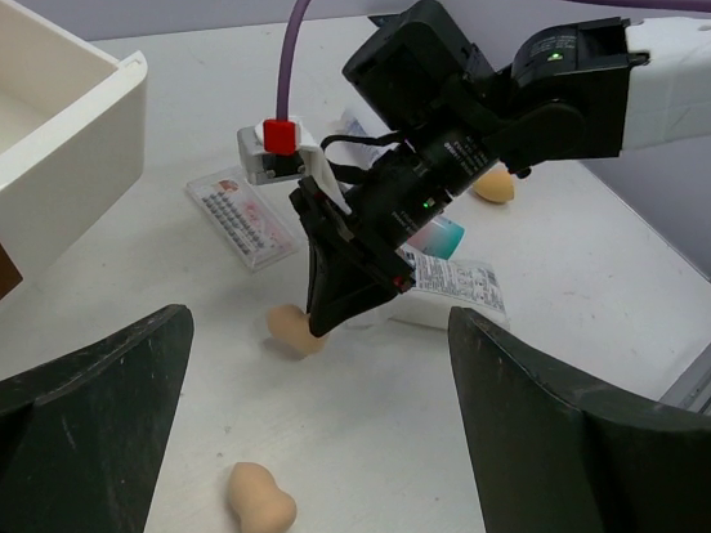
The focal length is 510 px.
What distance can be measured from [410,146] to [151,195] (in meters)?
0.284

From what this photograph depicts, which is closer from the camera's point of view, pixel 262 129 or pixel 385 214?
pixel 262 129

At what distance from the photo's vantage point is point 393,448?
42.3 cm

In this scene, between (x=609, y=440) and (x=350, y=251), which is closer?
(x=609, y=440)

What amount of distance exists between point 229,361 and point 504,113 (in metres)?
0.283

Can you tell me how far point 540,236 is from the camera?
2.114ft

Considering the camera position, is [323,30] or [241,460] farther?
[323,30]

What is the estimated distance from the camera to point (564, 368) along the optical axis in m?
0.097

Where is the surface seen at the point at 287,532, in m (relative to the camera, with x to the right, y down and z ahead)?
(-0.049, 0.191, 0.361)

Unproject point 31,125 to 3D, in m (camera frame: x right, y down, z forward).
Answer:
(-0.195, -0.085, 0.293)

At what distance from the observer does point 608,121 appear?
29.1 centimetres

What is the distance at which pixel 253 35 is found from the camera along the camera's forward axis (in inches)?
27.86

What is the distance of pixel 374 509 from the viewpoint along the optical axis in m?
0.390

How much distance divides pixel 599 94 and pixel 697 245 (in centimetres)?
59.8

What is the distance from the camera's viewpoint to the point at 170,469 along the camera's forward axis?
35.9cm

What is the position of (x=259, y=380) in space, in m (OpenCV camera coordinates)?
(-0.080, 0.095, 0.419)

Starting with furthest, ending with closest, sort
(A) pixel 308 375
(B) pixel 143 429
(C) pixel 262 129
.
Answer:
(A) pixel 308 375 > (C) pixel 262 129 > (B) pixel 143 429

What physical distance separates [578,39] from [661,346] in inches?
17.19

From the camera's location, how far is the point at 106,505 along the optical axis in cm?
9.5

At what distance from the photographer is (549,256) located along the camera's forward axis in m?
0.626

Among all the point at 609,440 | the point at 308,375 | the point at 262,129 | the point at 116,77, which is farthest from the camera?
the point at 308,375

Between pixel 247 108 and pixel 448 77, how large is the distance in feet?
1.218

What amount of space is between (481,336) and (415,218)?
0.232 metres
